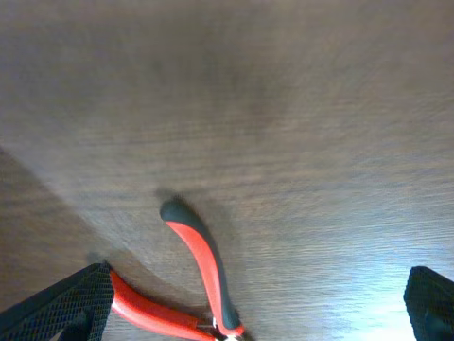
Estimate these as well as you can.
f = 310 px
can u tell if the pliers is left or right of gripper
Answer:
Left
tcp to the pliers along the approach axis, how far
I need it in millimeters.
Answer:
About 47 mm
